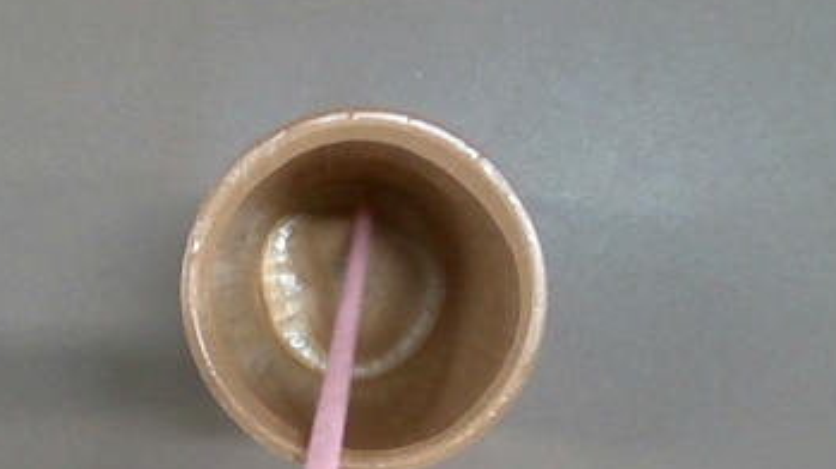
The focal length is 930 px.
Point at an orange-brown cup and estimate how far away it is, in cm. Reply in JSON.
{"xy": [456, 300], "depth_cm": 28.5}
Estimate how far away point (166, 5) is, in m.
0.32
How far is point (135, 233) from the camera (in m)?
0.33
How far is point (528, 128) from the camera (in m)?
0.32
